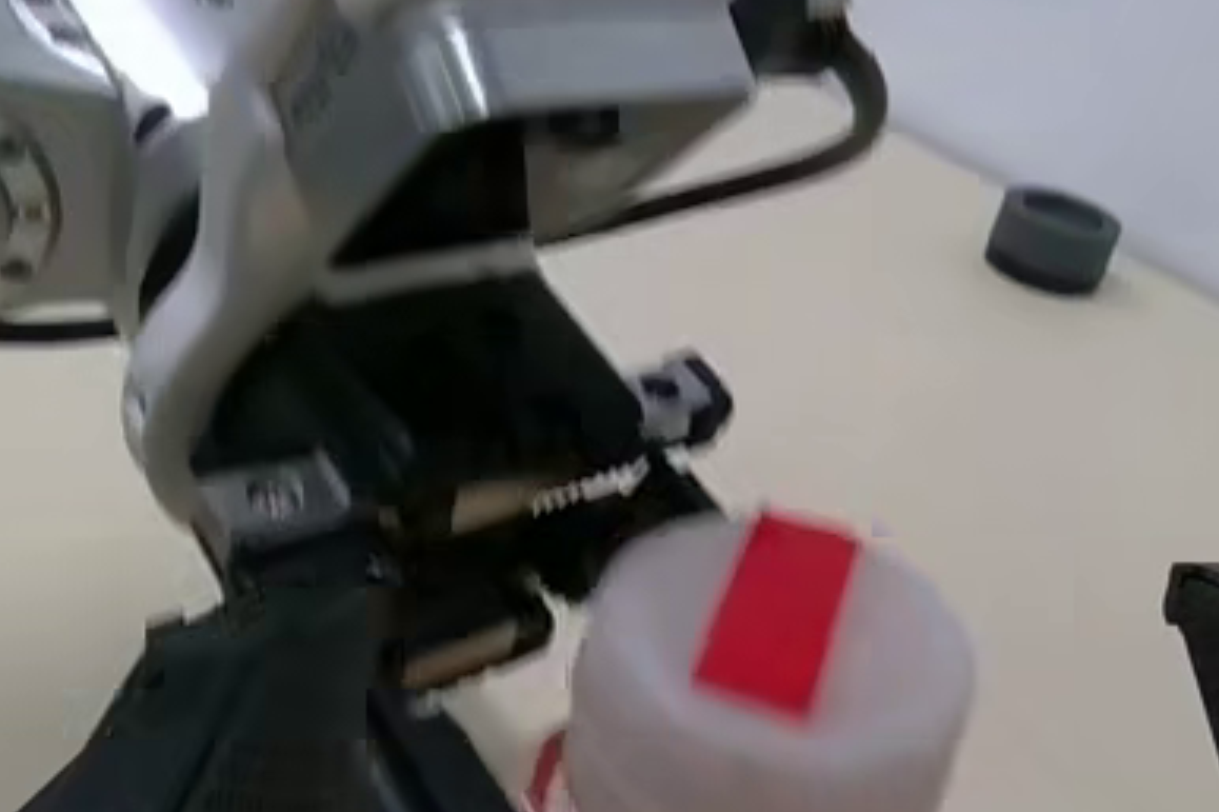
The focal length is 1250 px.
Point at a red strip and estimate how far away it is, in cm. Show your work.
Pixel: (765, 652)
Endpoints: (723, 593), (834, 630)
Apparent size = √((834 − 723)² + (630 − 593)²) = 117 px
Real size ≈ 1.2 cm
Depth = focal length × real size ÷ apparent size = 1250 × 1.2 ÷ 117 = 12.8 cm
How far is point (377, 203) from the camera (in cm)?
12.7
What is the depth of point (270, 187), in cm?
13.7
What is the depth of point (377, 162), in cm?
12.1
